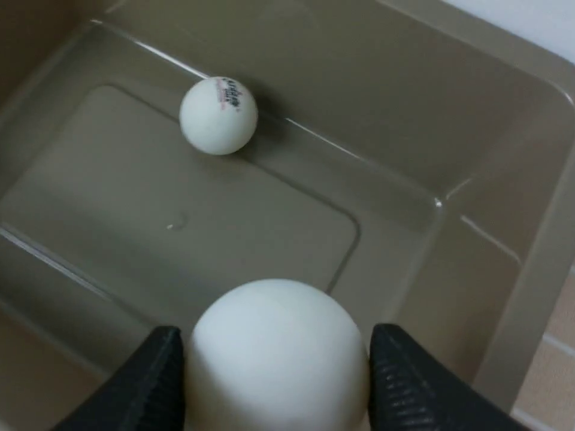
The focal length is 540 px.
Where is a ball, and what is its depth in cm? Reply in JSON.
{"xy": [276, 363], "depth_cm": 10.1}
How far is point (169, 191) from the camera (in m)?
0.292
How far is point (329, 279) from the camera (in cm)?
27.7
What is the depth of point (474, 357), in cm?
18.5
